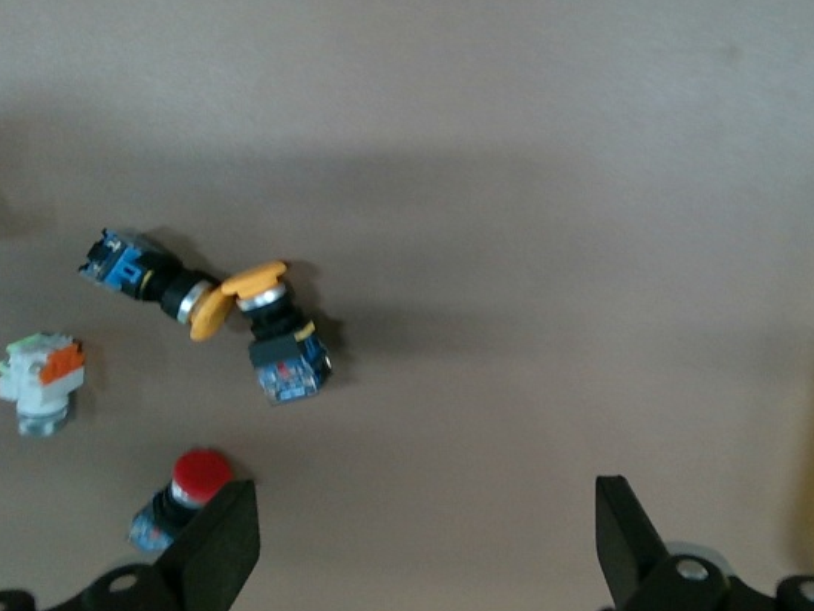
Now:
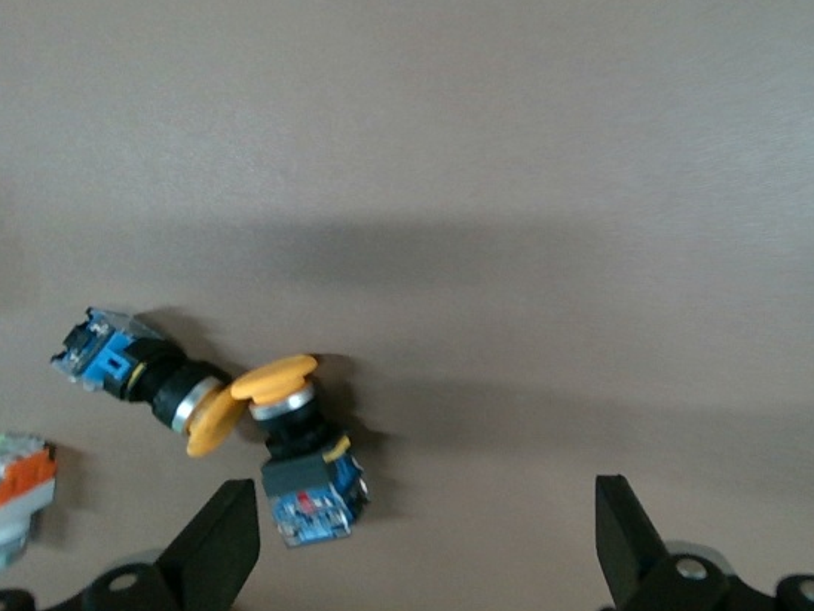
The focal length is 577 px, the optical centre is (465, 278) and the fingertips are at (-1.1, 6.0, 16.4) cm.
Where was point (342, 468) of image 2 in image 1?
[310, 345]
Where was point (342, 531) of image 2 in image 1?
[312, 391]
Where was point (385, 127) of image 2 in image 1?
[331, 80]
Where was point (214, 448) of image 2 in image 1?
[211, 334]
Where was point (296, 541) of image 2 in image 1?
[277, 400]
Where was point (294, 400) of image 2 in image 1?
[270, 295]
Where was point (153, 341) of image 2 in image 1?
[156, 254]
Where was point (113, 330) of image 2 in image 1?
[125, 246]
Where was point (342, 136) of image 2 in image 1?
[297, 87]
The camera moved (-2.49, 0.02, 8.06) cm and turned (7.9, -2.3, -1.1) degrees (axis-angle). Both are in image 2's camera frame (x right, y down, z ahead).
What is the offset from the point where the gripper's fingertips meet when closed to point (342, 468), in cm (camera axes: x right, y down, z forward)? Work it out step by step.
Match in image 1: (310, 345)
Lens distortion: small
Without the rotation = (310, 345) rotated by (-7.9, 2.3, 1.1) degrees = (329, 424)
Parallax in y = 424 - 468 = -44 px
Pixels from centre = 424 - 278 = 146 px
Depth = (focal length × move down - pixels from centre × move ahead) / parallax = (577 × 0.02 - 146 × 8.06) / (-44) = (11.54 - 1176.76) / (-44) = -1165.22 / (-44) = 26.5 cm
Right of the camera = (x - centre x) × depth / focal length = (342 - 465) × 26.5 / 577 = -5.6 cm
Down from the camera = (y - centre y) × depth / focal length = (468 - 278) × 26.5 / 577 = 8.7 cm
Offset = (right, down, depth) - fingertips = (-5.6, 8.7, 26.5) - (-1.1, 6.0, 16.4) = (-4.5, 2.7, 10.1) cm
Between the fingers? no
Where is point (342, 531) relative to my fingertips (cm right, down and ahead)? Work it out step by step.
Match in image 1: (312, 391)
Lens distortion: small
Without the rotation = (312, 391) rotated by (-7.9, 2.3, 1.1) degrees = (328, 472)
Parallax in y = 472 - 531 = -59 px
Pixels from centre = 472 - 278 = 194 px
Depth = (focal length × move down - pixels from centre × move ahead) / parallax = (577 × 0.02 - 194 × 8.06) / (-59) = (11.54 - 1563.64) / (-59) = -1552.1 / (-59) = 26.3 cm
Right of the camera = (x - centre x) × depth / focal length = (342 - 465) × 26.3 / 577 = -5.6 cm
Down from the camera = (y - centre y) × depth / focal length = (531 - 278) × 26.3 / 577 = 11.5 cm
Offset = (right, down, depth) - fingertips = (-5.6, 11.5, 26.3) - (-1.1, 6.0, 16.4) = (-4.5, 5.5, 9.9) cm
Between the fingers? no
